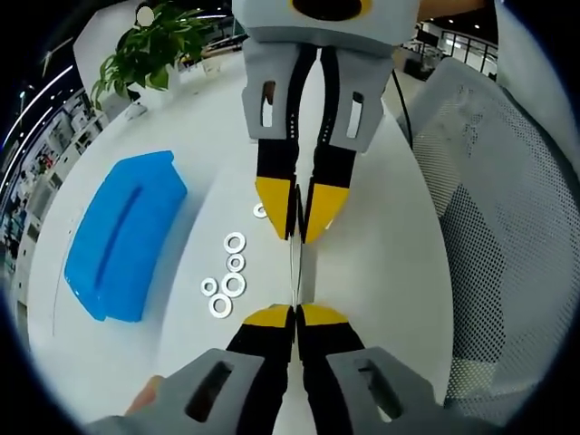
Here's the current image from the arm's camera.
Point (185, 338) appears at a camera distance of 0.107 m.
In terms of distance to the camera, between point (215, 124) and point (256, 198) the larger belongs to point (215, 124).
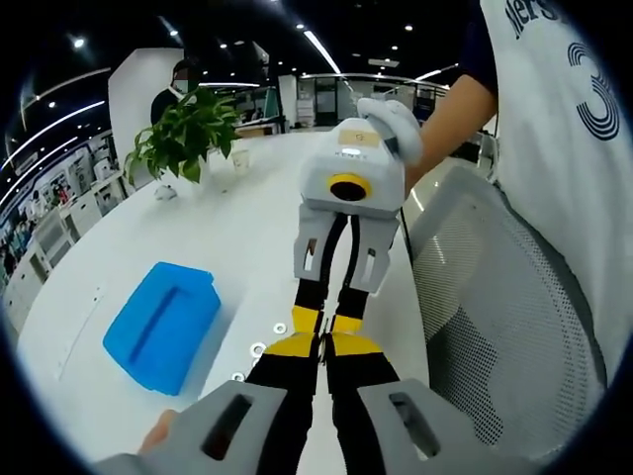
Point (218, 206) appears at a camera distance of 0.499 m.
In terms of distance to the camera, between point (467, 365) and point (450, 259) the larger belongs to point (450, 259).
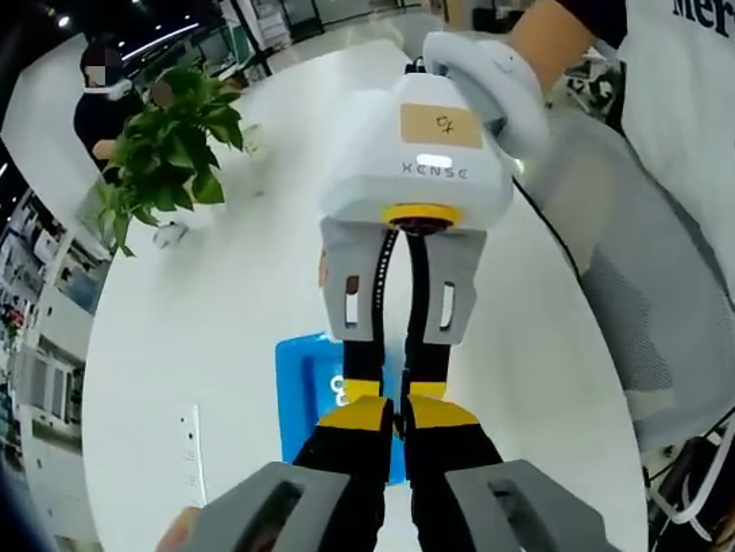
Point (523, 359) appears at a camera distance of 0.272 m.
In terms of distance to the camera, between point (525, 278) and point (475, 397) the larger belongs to point (525, 278).
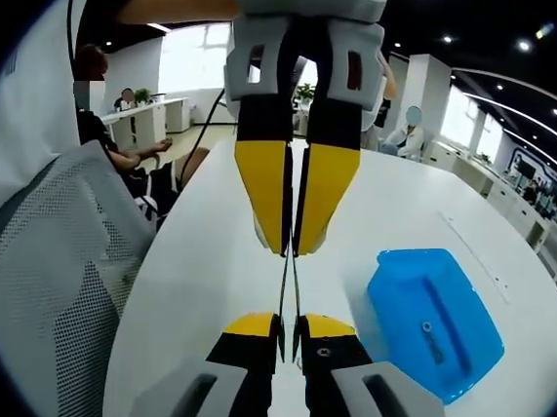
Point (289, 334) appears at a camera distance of 0.159 m.
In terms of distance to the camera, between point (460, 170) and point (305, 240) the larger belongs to point (460, 170).
